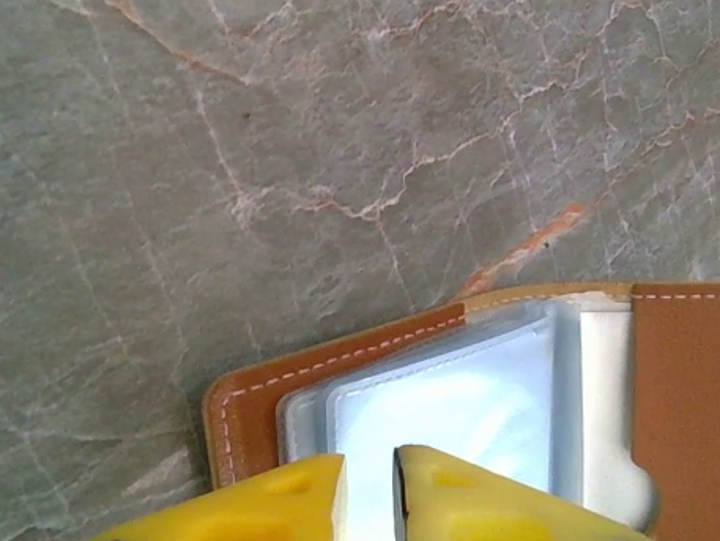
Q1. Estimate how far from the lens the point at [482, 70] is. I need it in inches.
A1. 5.0 in or so.

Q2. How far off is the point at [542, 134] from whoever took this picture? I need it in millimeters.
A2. 139 mm from the camera.

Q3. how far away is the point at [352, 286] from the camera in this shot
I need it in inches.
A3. About 4.6 in from the camera.

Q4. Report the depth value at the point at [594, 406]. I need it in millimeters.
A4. I'd say 142 mm.

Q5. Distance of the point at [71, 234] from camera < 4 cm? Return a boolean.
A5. false

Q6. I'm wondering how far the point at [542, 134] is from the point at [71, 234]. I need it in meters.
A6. roughly 0.100 m

